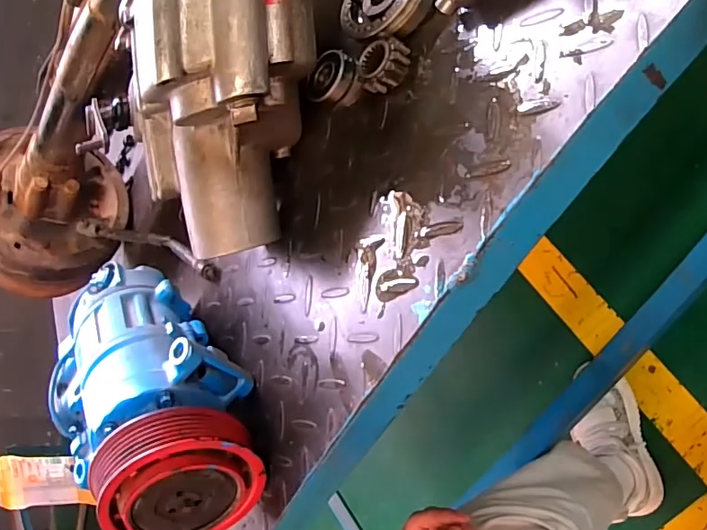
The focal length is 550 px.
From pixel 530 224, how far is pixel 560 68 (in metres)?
0.08

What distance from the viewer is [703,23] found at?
0.684ft

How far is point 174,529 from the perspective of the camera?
349 mm

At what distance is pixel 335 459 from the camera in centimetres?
33.9

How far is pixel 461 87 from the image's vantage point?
0.29m

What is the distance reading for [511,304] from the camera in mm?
1059

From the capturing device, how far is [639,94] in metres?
0.23

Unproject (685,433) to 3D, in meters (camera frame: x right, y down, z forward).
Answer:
(0.534, 0.281, 0.757)

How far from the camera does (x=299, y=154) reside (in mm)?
400

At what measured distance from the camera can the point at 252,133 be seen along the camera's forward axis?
35.3cm

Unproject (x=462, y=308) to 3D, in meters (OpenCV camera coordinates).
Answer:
(0.057, 0.023, 0.287)

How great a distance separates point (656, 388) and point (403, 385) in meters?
0.69

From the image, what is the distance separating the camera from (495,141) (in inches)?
10.64

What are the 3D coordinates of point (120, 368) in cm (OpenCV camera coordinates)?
(-17.1, 6.6, 36.4)

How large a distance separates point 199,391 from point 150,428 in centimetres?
5.9
